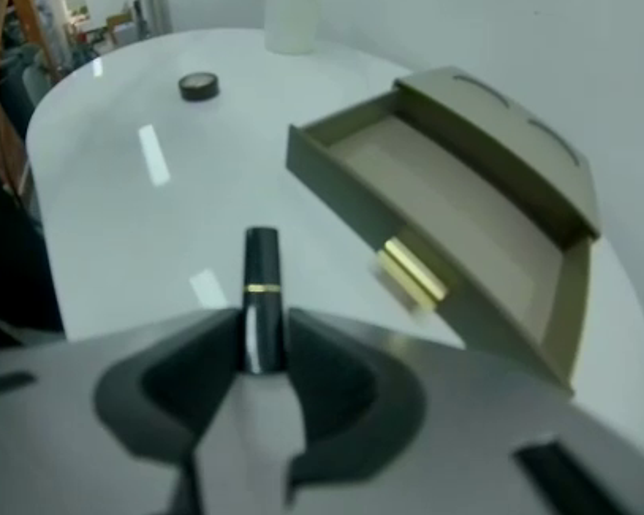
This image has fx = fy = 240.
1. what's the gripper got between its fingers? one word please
lipstick
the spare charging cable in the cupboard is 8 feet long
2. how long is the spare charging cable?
8 feet long
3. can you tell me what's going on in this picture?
a gripper holds a black tube with a gold band over a white table, with an open olive drawer box on the right and a roll of tape further back.
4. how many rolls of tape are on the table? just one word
one
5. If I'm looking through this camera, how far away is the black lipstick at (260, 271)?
12.7 centimeters
